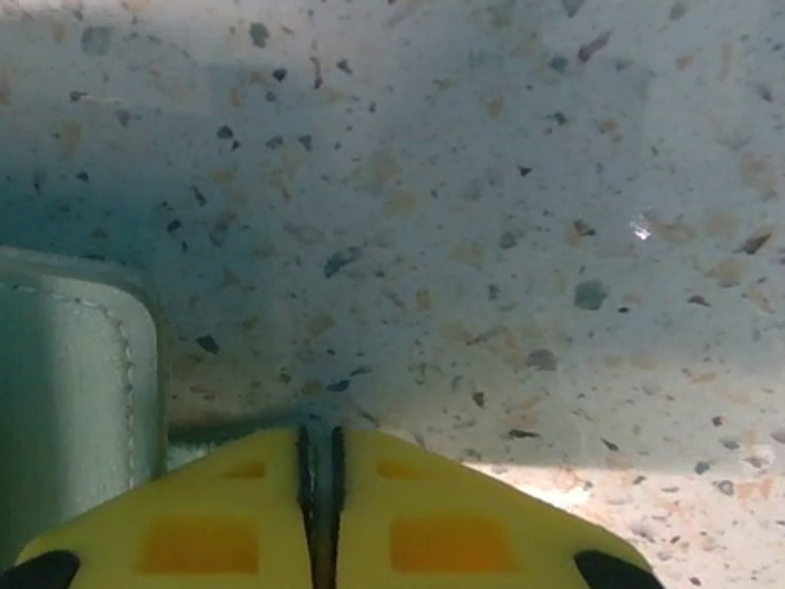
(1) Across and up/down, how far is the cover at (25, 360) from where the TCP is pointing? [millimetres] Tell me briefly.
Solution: Approximately 35 mm left and 15 mm up.
